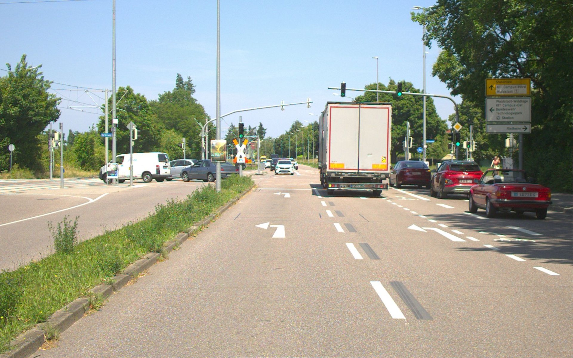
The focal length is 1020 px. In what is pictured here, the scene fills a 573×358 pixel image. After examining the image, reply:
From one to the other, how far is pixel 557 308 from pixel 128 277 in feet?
16.3

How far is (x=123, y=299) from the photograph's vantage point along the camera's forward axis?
434 inches

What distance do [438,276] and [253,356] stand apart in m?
6.01

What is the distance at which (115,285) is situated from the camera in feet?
37.2

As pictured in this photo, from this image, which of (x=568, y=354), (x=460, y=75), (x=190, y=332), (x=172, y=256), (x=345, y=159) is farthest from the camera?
(x=460, y=75)

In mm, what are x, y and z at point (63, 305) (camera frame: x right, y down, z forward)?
(-2100, 1229, 9705)

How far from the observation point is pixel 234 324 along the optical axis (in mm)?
9434

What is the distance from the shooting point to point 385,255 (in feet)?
53.6

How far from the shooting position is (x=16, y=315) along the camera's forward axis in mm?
8349

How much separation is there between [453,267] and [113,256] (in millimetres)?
4880

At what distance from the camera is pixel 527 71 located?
57101 mm

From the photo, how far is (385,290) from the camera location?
12.0 meters

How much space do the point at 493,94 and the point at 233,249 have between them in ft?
119

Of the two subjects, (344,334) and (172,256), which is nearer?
(344,334)

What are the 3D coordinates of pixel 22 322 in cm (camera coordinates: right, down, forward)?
(-215, 120, 839)

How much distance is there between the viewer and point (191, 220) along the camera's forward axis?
19.6 metres

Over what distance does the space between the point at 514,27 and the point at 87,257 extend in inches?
1508

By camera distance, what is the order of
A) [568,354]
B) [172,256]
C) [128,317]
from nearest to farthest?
1. [568,354]
2. [128,317]
3. [172,256]

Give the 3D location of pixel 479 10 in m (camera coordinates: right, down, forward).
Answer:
(8.43, -7.07, 44.21)

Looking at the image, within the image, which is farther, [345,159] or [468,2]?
[468,2]

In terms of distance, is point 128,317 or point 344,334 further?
point 128,317

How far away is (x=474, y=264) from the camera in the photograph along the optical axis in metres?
15.2

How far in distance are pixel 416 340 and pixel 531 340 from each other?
3.22 feet
